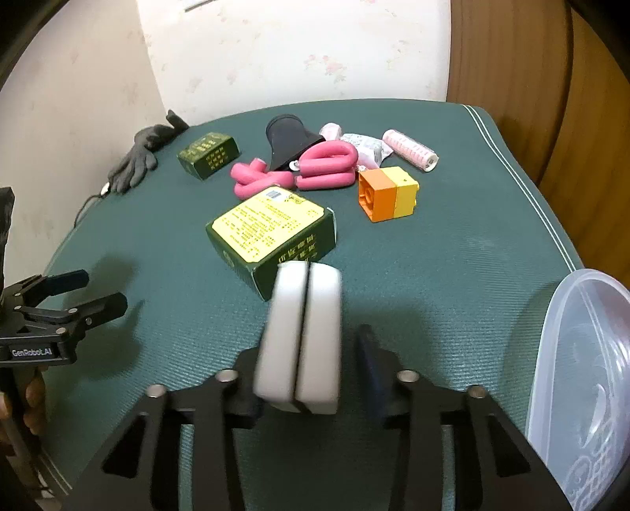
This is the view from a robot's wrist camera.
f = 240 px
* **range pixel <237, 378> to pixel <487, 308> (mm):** 161
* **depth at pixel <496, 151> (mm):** 250
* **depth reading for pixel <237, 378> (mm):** 78
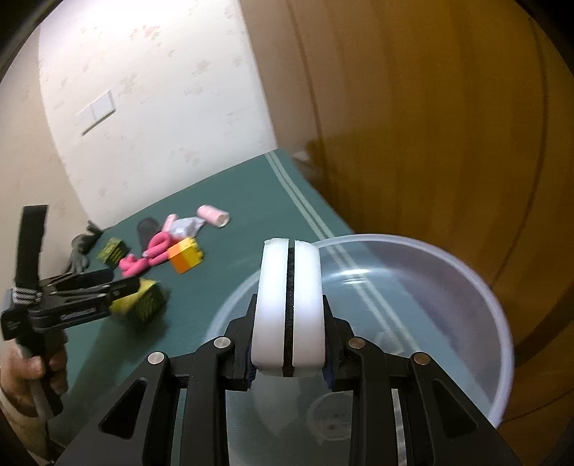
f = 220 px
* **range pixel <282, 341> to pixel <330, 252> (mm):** 142
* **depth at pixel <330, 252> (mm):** 210
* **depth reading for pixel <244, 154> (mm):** 727
